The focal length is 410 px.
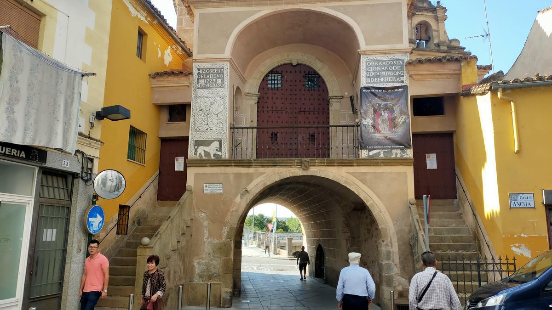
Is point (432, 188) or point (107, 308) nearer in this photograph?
point (107, 308)

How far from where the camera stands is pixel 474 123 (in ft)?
37.4

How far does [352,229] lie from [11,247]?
9645 millimetres

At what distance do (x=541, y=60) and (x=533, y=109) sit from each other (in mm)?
5299

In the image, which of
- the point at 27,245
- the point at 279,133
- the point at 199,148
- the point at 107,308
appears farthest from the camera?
the point at 279,133

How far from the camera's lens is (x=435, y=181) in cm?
1335

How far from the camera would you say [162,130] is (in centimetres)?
1412

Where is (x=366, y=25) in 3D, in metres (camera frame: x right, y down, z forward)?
(2.69, -3.82, 12.23)

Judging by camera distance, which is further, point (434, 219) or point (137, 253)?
point (434, 219)

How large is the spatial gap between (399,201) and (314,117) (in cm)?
441

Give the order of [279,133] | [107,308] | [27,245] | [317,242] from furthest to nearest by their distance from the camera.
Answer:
[317,242] > [279,133] > [107,308] > [27,245]

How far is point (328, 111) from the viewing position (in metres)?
14.1

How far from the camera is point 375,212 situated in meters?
11.0

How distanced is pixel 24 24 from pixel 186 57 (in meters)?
8.98

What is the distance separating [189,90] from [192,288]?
620 centimetres

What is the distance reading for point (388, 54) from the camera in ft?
39.3

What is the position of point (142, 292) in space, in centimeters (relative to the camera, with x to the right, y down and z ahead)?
(-205, 211, 633)

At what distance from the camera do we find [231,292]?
1095 cm

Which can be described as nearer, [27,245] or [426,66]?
[27,245]

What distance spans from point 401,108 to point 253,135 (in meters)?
4.76

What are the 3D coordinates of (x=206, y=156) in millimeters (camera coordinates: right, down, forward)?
(-2009, 40, 11914)

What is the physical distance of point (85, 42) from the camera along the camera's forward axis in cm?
953

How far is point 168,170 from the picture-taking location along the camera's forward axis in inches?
556
